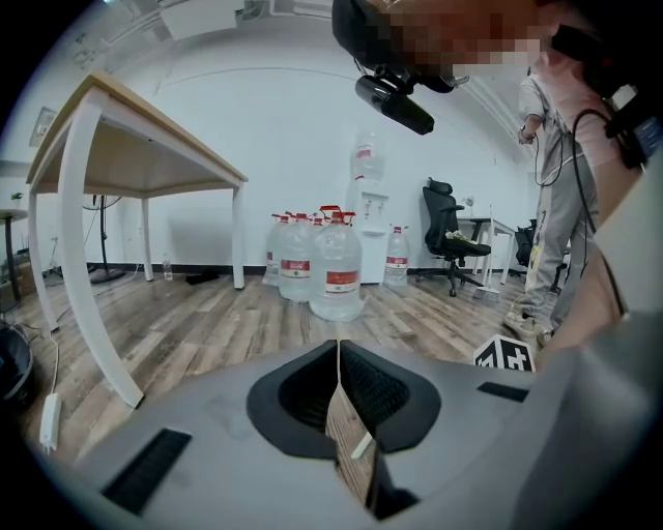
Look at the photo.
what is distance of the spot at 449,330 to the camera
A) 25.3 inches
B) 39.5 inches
A
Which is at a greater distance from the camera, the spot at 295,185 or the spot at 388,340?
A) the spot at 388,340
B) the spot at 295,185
B
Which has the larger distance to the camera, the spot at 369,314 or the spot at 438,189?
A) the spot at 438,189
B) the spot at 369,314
A
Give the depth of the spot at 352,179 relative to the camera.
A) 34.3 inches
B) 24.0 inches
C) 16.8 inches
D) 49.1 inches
D
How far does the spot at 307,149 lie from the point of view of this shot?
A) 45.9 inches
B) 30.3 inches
A
